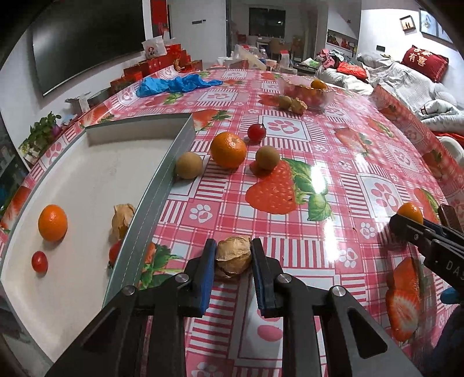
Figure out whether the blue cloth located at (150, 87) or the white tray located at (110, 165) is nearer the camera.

white tray

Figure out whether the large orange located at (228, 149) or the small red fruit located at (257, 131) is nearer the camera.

large orange

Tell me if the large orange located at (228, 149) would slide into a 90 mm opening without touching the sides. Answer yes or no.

Yes

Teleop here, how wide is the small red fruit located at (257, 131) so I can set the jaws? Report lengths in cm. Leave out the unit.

2.3

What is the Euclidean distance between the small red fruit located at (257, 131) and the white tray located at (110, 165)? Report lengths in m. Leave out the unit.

0.194

